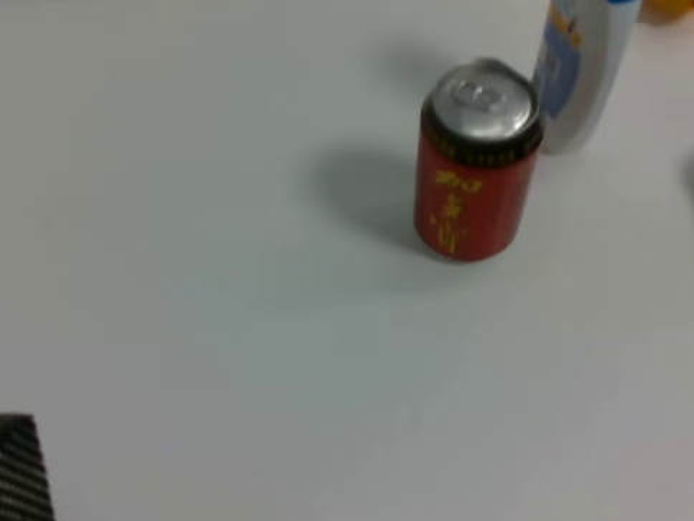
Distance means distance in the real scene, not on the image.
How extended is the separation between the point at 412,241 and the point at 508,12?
8.64 inches

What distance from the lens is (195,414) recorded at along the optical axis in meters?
0.47

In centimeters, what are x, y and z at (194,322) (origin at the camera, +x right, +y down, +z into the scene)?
(-8.7, 3.5, 49.9)

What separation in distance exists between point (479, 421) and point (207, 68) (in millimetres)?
310

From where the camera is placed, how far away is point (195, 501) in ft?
1.46

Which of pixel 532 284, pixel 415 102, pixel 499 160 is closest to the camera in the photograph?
pixel 499 160

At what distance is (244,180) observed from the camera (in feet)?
1.82

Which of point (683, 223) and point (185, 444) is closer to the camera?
point (185, 444)

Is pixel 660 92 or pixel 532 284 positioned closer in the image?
pixel 532 284

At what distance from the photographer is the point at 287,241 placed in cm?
52.8

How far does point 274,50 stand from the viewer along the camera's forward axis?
2.023 ft

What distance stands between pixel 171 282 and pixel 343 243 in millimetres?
105

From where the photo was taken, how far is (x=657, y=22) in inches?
24.90

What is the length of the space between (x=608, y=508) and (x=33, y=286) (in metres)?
0.34

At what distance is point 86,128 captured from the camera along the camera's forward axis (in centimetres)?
57.6

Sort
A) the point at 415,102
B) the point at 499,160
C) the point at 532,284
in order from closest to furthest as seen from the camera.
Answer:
1. the point at 499,160
2. the point at 532,284
3. the point at 415,102

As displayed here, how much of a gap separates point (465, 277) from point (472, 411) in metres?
0.08

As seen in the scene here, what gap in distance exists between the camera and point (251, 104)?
23.19 inches

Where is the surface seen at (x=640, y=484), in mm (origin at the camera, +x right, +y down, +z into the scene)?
(148, 112, 449)

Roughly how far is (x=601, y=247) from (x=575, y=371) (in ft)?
0.28

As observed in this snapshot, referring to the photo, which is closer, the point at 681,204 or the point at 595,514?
the point at 595,514

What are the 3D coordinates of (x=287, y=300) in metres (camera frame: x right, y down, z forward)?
(-0.035, 0.023, 0.506)

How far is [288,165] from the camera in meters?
0.56
